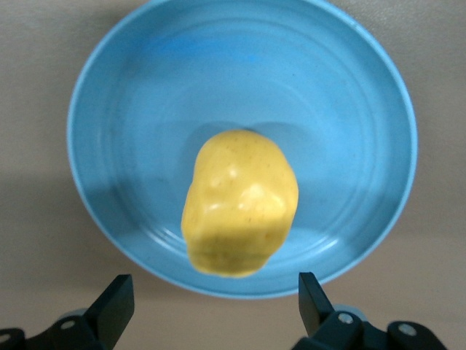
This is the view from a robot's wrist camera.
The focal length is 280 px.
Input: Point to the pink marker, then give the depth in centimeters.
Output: No pink marker visible
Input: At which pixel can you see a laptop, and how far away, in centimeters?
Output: Not found
